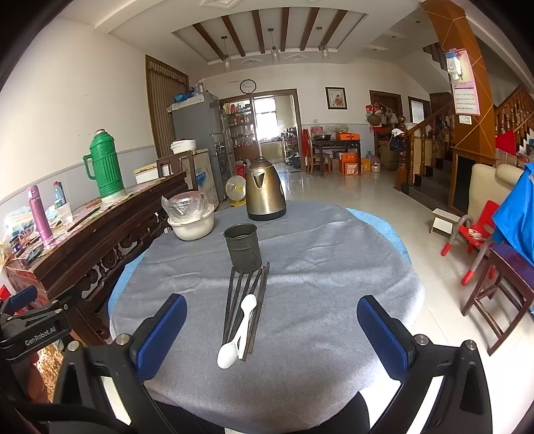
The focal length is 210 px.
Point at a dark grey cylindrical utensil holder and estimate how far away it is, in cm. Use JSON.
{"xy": [242, 262], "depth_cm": 47.7}
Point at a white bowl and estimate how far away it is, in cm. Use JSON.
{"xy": [192, 231], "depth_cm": 66.8}
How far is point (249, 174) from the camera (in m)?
0.727
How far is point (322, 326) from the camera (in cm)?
32.3
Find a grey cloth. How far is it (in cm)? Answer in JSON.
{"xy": [312, 358], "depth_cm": 27.1}
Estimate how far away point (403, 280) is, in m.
0.368
